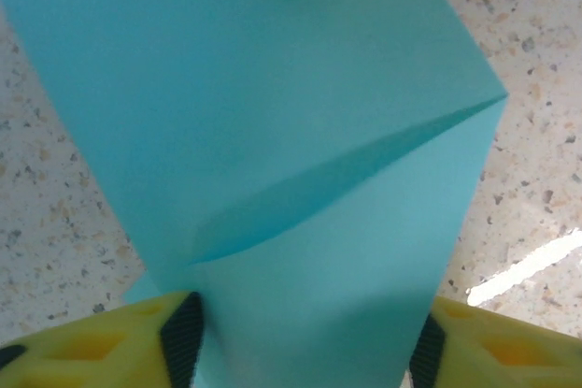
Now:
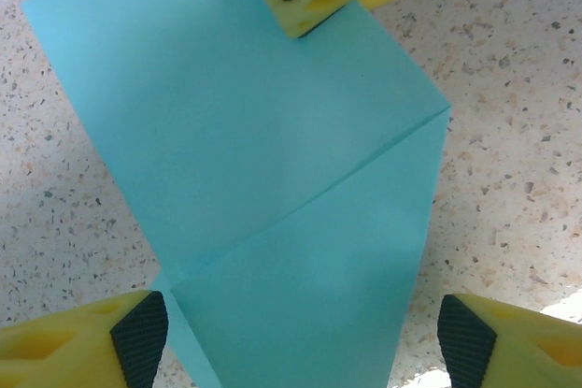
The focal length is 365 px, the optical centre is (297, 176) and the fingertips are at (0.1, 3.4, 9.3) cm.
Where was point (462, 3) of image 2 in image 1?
out of view
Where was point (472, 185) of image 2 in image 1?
[483, 193]
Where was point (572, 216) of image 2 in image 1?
out of view
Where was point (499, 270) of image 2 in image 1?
[509, 292]
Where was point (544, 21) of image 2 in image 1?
out of view
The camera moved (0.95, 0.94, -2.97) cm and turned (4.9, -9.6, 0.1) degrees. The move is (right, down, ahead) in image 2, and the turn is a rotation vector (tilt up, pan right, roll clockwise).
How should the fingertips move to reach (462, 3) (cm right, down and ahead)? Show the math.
In image 1: out of view, so can't triangulate
Depth: about 12.0 cm
Right of the camera = (x - centre x) * depth / focal length = (462 - 297) * 12.0 / 365 = 5.4 cm
Down from the camera = (y - centre y) * depth / focal length = (3 - 176) * 12.0 / 365 = -5.7 cm
Offset = (right, down, depth) - fingertips = (5.4, -5.7, 12.0) - (0.1, 3.4, 9.3) = (5.3, -9.1, 2.7) cm
Between the fingers? no
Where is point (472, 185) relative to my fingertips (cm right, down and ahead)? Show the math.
In image 1: (483, 193)
Lens distortion: small
With the camera's turn undone = (483, 193) rotated by (-4.9, 9.6, -0.1) degrees = (570, 228)
Disparity in x = 570 - 472 = 98 px
Pixels from centre = 570 - 297 = 273 px
Depth = (focal length * move right - pixels from centre * move ahead) / disparity = (365 * 0.95 - 273 * (-2.97)) / 98 = (346.75 - (-810.81)) / 98 = 1157.56 / 98 = 11.8 cm
Right of the camera = (x - centre x) * depth / focal length = (472 - 297) * 11.8 / 365 = 5.7 cm
Down from the camera = (y - centre y) * depth / focal length = (185 - 176) * 11.8 / 365 = 0.3 cm
Offset = (right, down, depth) - fingertips = (5.7, 0.3, 11.8) - (0.1, 3.4, 9.3) = (5.6, -3.1, 2.5) cm
Between the fingers? no
